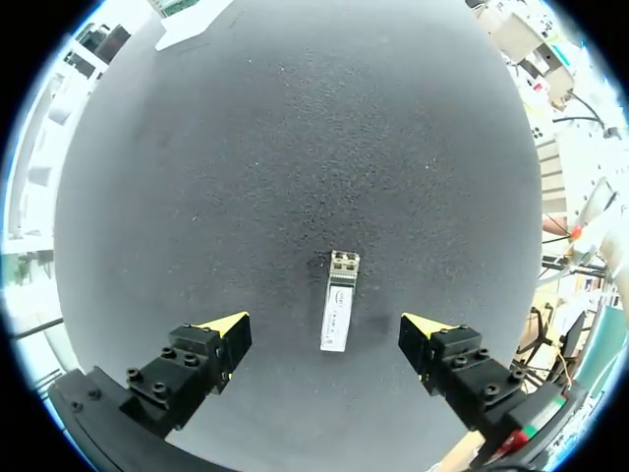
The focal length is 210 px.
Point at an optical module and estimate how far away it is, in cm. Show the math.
Pixel: (336, 313)
Endpoints: (326, 300), (352, 303)
Apparent size = √((352 − 326)² + (303 − 300)²) = 26 px
True size ≈ 1.3 cm
Depth = focal length × true size / apparent size = 210 × 1.3 / 26 = 10.5 cm
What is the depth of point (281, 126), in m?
0.104
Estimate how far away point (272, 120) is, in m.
0.104
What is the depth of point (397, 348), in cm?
10.4
